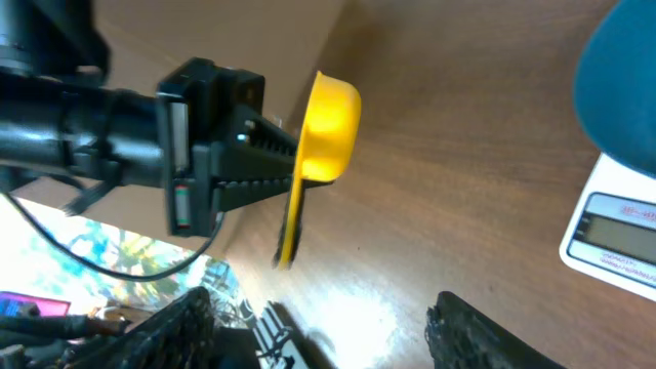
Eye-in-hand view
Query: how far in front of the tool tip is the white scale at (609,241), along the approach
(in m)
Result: 0.136m.
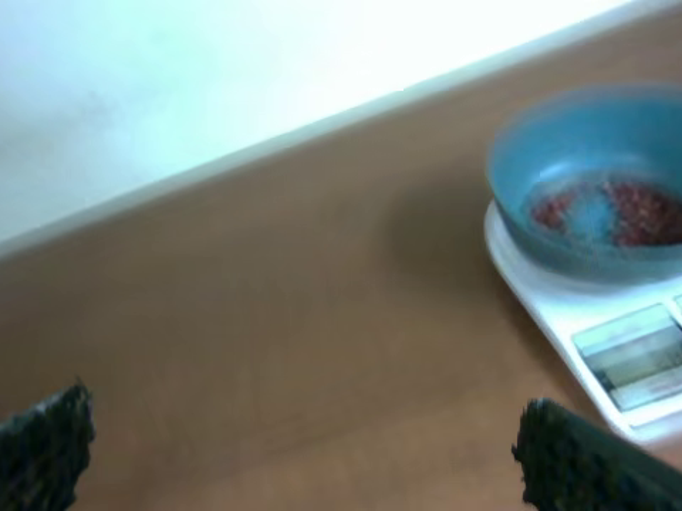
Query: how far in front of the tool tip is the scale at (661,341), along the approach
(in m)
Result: 0.174m.
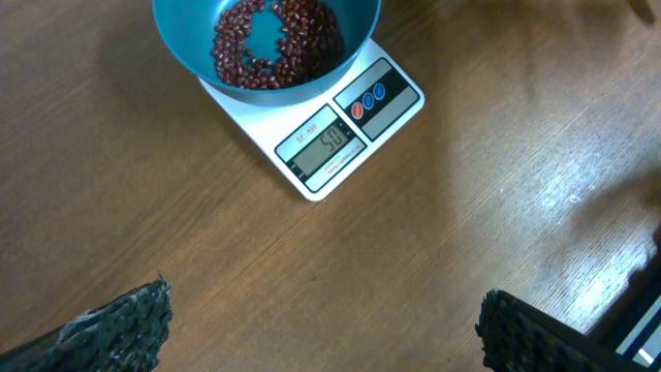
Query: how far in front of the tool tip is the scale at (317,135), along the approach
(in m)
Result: 0.229m.
